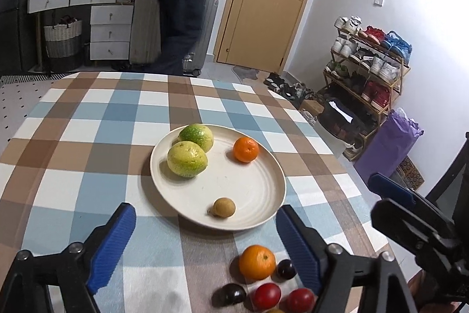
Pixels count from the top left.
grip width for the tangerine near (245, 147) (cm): 4
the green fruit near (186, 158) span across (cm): 5
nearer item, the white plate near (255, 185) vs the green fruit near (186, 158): green fruit
